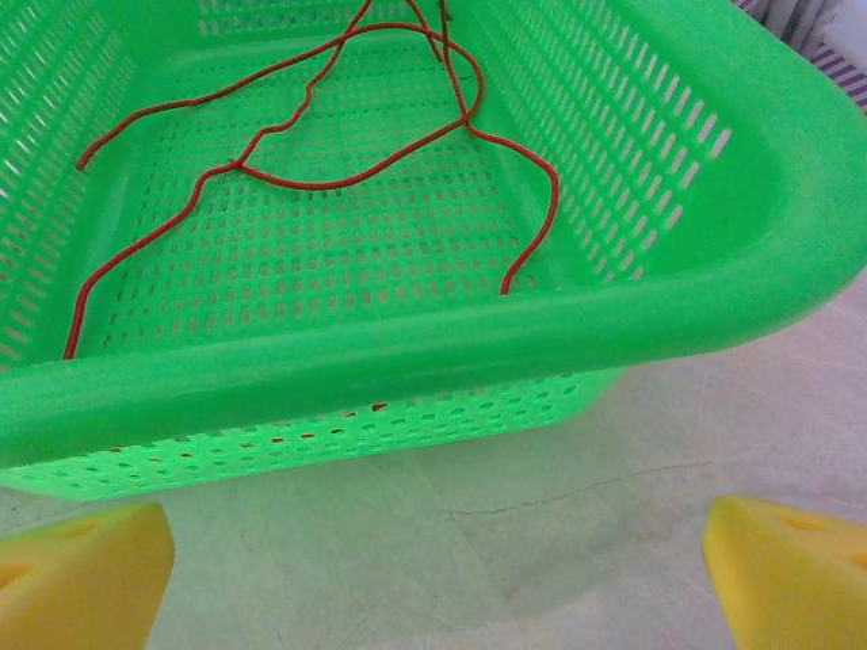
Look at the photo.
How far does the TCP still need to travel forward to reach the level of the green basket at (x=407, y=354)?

0.009 m.

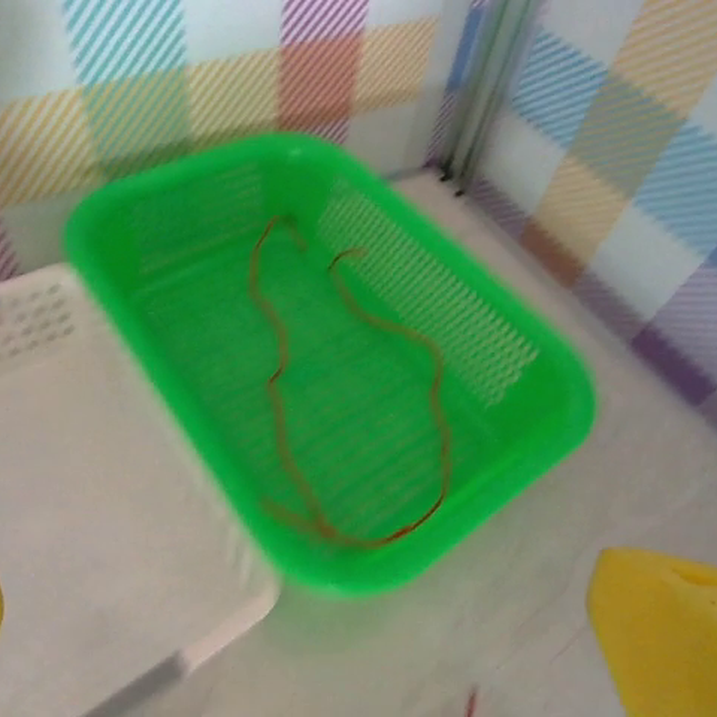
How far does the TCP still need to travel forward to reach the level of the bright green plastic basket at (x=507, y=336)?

0.338 m.

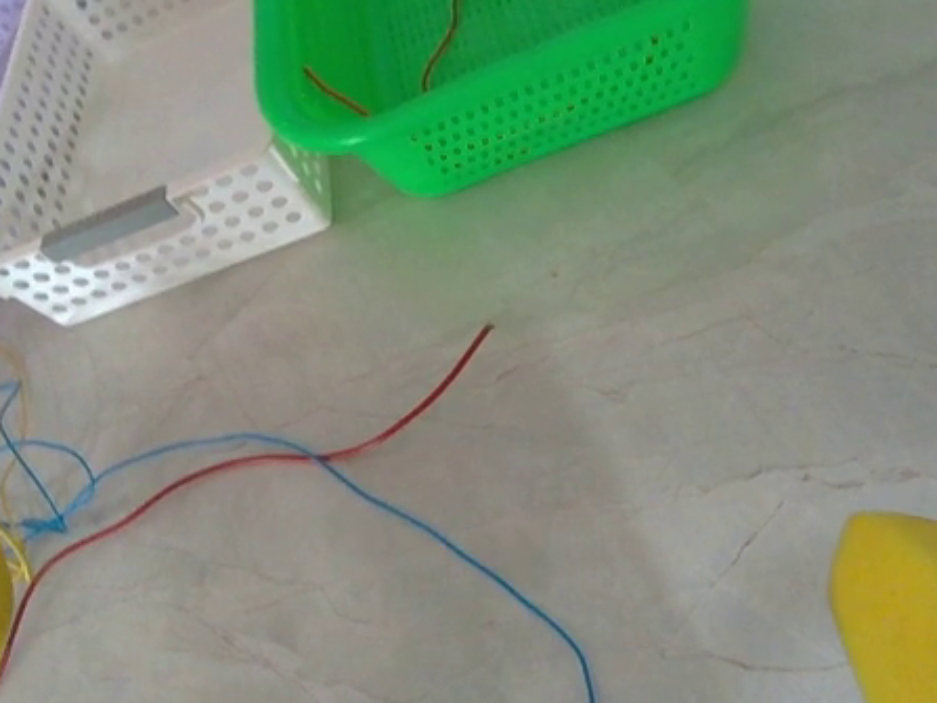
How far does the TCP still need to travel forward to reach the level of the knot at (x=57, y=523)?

0.257 m.

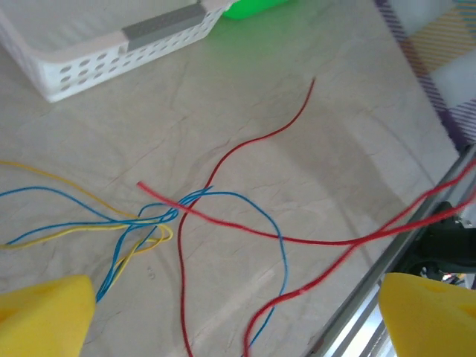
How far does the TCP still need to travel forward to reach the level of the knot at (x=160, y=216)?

0.163 m.

